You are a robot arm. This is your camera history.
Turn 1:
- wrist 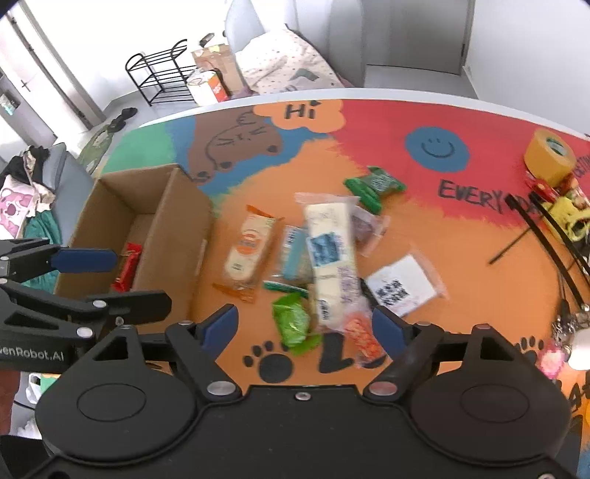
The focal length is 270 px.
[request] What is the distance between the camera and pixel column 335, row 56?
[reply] 0.768 metres, roughly.
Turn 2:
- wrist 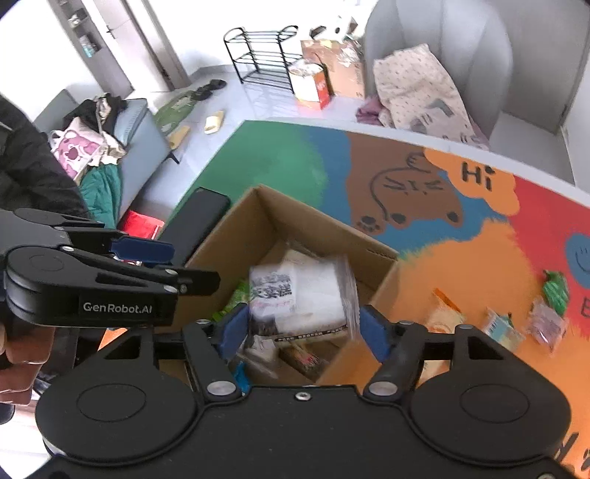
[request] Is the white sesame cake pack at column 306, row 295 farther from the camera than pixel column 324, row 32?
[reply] Nope.
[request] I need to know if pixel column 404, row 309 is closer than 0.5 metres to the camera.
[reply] Yep.
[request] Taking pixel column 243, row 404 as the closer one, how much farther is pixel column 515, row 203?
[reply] By about 0.250 metres.
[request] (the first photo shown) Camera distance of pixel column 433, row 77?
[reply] Approximately 1.487 metres.
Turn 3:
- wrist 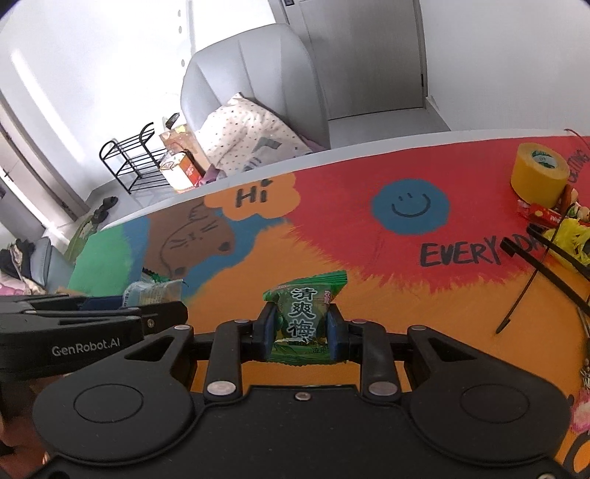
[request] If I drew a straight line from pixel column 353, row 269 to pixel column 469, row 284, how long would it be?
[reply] I get 0.121 metres.
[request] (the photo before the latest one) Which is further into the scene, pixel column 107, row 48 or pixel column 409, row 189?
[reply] Pixel column 107, row 48 is further away.
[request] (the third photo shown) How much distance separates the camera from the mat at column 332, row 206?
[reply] Around 0.340 metres.
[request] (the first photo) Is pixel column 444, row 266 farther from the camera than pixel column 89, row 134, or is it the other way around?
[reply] Pixel column 89, row 134.
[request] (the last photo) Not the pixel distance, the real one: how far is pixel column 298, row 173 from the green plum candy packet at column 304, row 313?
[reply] Roughly 0.300 metres in a straight line.
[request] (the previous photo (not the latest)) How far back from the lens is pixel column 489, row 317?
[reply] 0.232 metres, roughly.
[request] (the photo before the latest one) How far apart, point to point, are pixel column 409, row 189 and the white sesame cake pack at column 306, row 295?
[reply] About 0.276 metres, straight-line.
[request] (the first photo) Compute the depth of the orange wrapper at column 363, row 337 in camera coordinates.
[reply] It's roughly 0.221 metres from the lens.
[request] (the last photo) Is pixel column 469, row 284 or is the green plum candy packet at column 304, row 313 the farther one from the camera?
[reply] Pixel column 469, row 284, I'd say.
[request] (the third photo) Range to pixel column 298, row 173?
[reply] Its depth is about 0.396 metres.
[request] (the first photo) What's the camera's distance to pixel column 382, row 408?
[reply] The depth is 0.050 metres.
